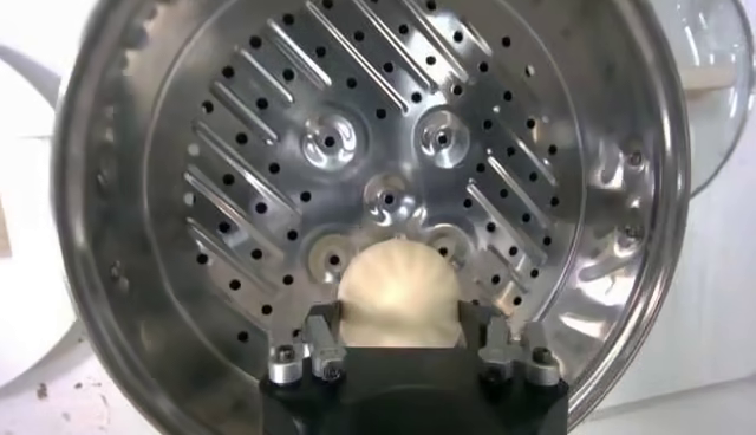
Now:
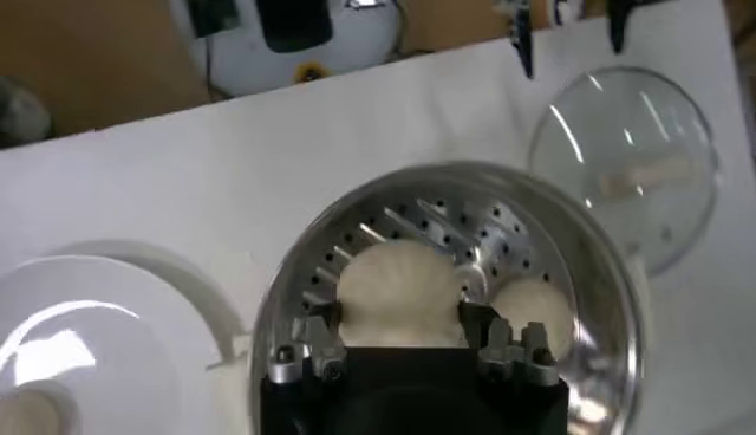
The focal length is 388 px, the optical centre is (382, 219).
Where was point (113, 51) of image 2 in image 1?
out of view
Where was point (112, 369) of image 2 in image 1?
out of view
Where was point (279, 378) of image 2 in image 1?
on the gripper
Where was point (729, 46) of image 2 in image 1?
out of view
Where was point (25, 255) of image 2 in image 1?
out of view
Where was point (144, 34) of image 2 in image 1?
out of view
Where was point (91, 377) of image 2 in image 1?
out of view
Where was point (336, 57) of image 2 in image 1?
out of view
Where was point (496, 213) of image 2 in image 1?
[505, 40]
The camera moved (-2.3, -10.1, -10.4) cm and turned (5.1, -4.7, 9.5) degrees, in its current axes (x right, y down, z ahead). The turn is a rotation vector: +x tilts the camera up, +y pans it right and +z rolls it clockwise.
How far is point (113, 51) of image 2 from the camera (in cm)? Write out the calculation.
Match in image 1: out of view, so can't triangulate
Depth by eye: about 113.7 cm
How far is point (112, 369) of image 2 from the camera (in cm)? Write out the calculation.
Match in image 1: out of view, so can't triangulate
Depth by eye: about 43.8 cm
